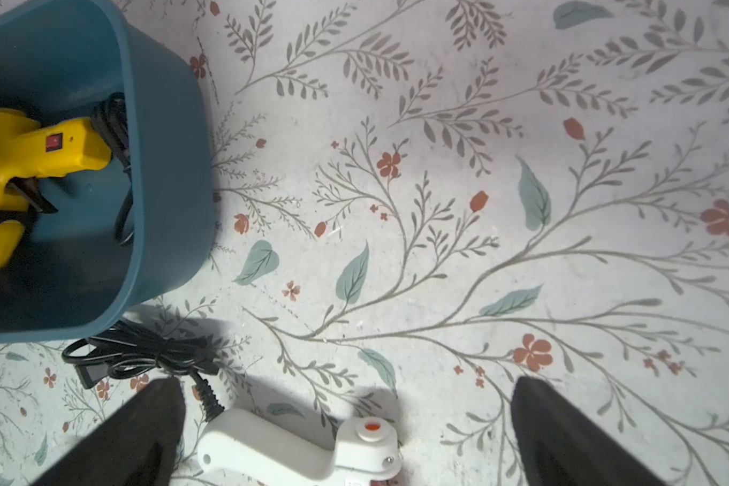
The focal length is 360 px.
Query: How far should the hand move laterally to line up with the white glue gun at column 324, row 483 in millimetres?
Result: 12 millimeters to the left.
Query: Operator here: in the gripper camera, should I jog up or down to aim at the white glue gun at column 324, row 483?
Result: Down.
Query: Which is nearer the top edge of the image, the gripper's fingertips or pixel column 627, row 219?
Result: Pixel column 627, row 219.
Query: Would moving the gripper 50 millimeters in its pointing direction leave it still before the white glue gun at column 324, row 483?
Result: No.
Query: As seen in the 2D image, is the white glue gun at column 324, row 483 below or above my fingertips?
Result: Below.
